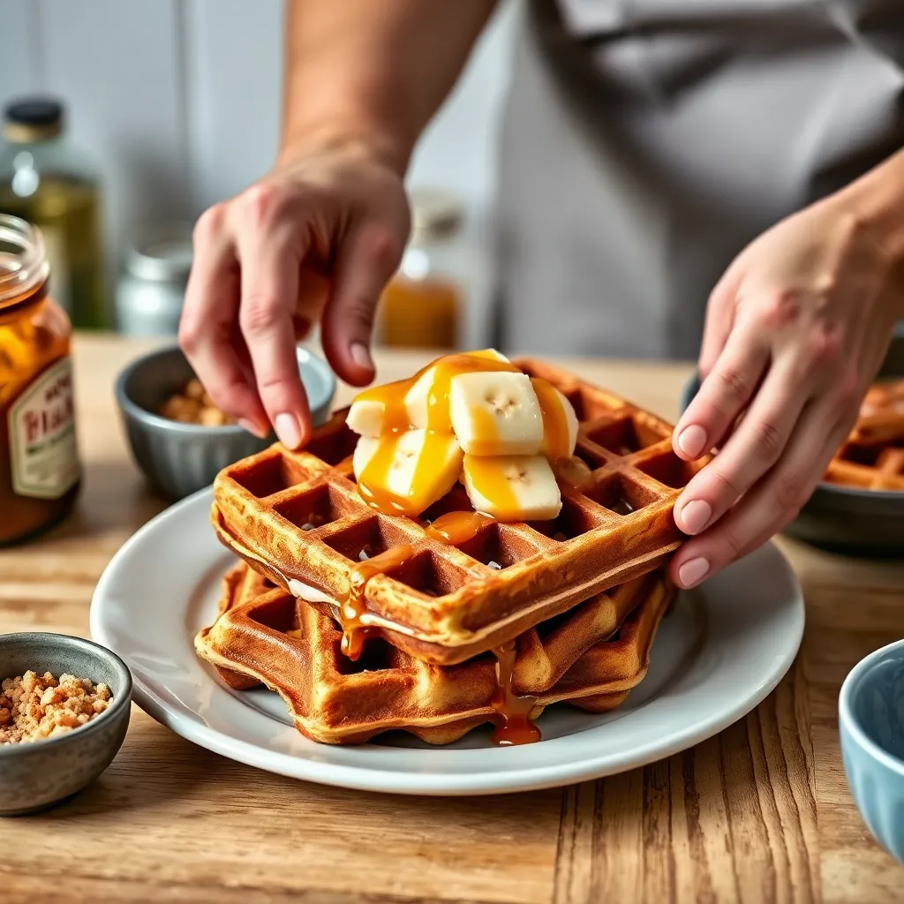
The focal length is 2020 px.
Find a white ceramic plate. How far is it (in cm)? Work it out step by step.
Position in the image: (574, 744)
Edge pixels: (91, 630), (769, 689)
Apparent size = √((769 − 91)² + (689 − 630)²) = 681 px
Physical size ≈ 26.0 cm
Distance = focal length × physical size ÷ apparent size = 2020 × 26.0 ÷ 681 = 77.1 cm
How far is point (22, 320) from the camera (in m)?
0.880
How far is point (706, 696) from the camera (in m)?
0.760
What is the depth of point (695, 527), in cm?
76.7
